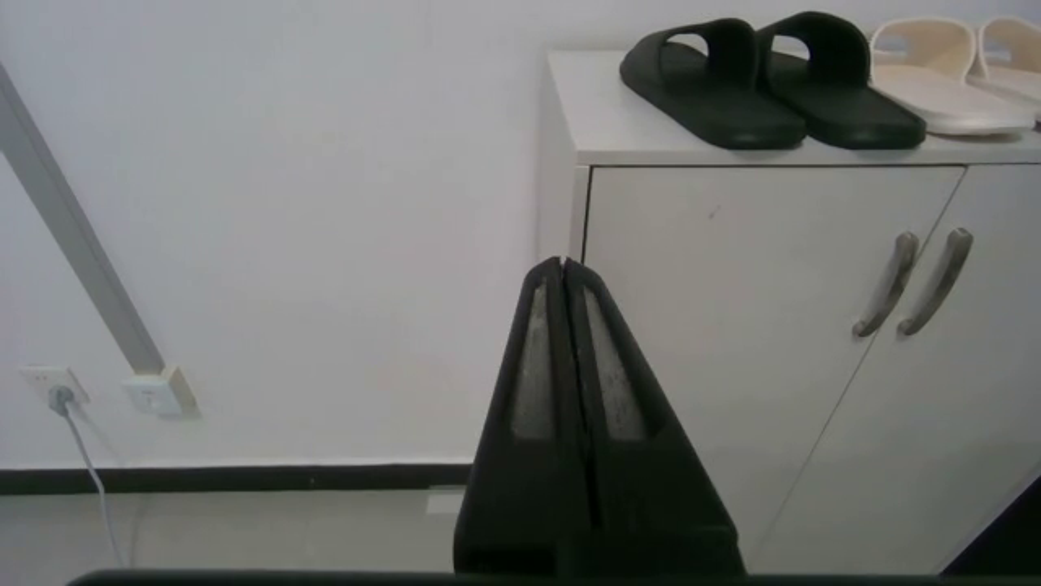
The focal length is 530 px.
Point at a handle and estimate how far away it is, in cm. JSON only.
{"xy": [960, 238], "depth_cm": 34.6}
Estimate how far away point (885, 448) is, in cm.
49.6
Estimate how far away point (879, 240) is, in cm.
35.2
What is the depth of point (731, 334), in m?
0.394
